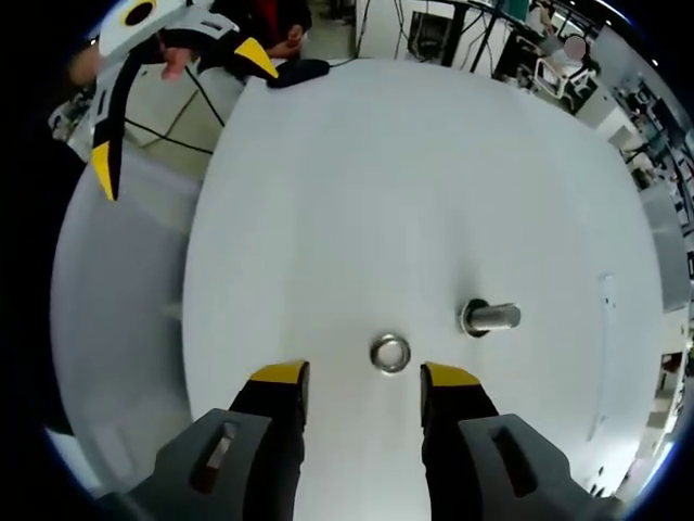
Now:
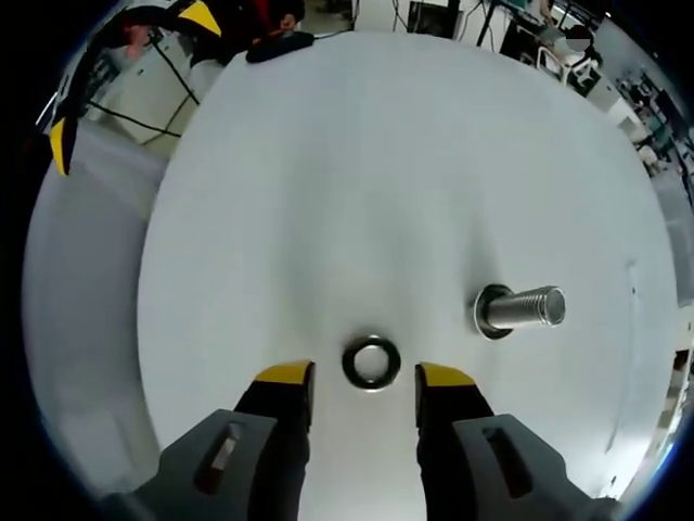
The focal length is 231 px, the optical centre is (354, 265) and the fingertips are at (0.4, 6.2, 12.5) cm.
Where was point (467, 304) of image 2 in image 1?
[457, 312]
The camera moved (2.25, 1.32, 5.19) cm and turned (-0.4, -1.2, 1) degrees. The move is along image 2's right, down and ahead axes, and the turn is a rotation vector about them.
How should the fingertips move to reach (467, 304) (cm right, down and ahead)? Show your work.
Match in image 1: (457, 312)
Lens distortion: small
With the camera's turn undone = (457, 312) rotated by (0.4, 1.2, -1) degrees = (464, 309)
Parallax in y = 309 - 304 = 5 px, too small to triangulate
Estimated depth: about 13.5 cm
Right of the camera: about 7.3 cm
Down from the camera: about 2.5 cm
From the fingertips = (right, down, depth) - fingertips = (7.3, 2.5, 13.5) - (0.4, 6.2, 12.5) = (6.9, -3.7, 1.0) cm
Would closing now pinch that exact spot? no
